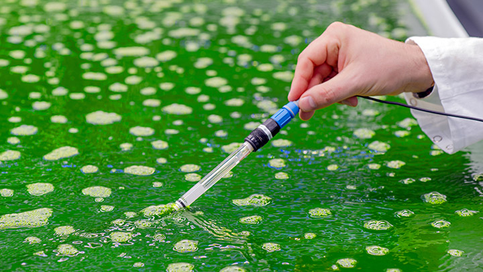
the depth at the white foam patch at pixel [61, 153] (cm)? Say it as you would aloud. eighty-nine centimetres
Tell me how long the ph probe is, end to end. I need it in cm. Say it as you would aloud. sixteen centimetres
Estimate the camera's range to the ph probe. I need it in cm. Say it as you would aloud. seventy-nine centimetres
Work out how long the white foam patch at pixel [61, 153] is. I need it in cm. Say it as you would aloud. four centimetres
